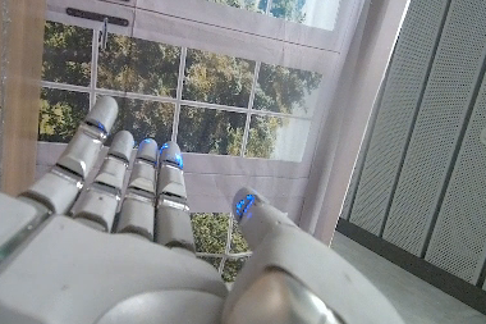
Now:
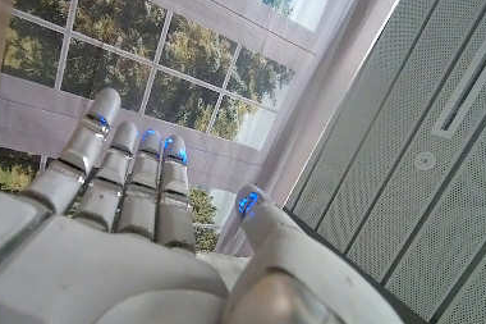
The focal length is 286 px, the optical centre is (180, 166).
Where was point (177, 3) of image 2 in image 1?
[189, 38]
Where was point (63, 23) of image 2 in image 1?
[87, 83]
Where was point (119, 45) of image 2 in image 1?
[141, 90]
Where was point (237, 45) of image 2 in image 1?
[255, 63]
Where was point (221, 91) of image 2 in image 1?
[248, 111]
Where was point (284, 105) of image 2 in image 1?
[317, 110]
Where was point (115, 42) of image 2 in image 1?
[137, 89]
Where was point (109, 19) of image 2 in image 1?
[128, 69]
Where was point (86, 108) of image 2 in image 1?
hidden
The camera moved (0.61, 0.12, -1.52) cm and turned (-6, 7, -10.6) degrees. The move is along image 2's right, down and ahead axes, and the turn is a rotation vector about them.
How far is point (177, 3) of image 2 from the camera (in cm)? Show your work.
Match in image 1: (189, 38)
Lens distortion: small, but non-square pixels can throw off triangulation
Depth by eye ≈ 64.3 cm
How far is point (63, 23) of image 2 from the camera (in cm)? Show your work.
Match in image 1: (87, 83)
Lens distortion: small, but non-square pixels can throw off triangulation
Depth by eye ≈ 58.7 cm
